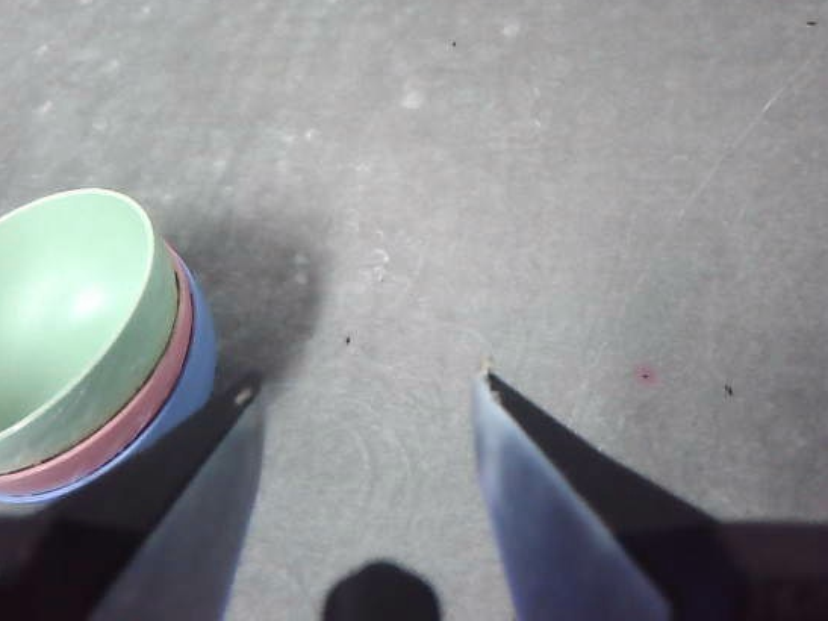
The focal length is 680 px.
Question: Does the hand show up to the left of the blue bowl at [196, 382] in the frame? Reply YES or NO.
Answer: NO.

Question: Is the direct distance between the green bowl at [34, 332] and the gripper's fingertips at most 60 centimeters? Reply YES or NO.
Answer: YES.

